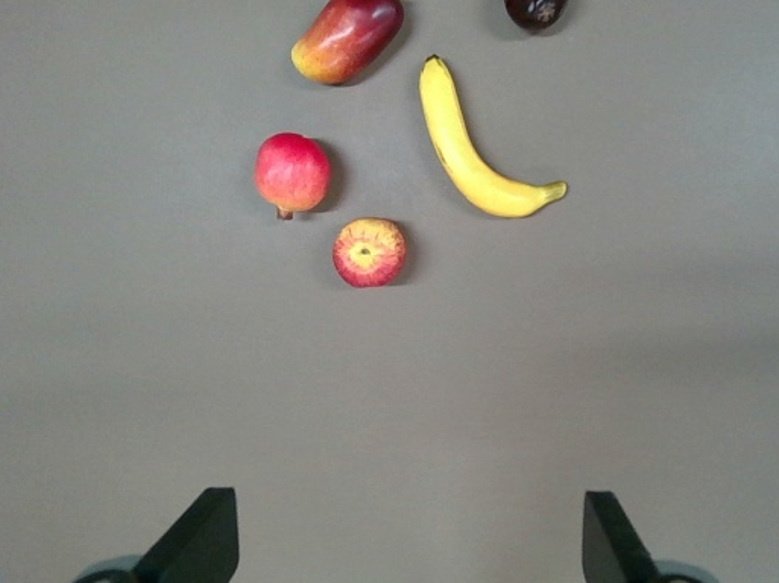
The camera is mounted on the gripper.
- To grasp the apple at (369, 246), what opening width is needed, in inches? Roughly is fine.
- roughly 3in
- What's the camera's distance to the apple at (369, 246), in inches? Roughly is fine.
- The apple at (369, 246) sits about 23in away.
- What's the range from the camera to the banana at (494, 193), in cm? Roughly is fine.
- Roughly 59cm.
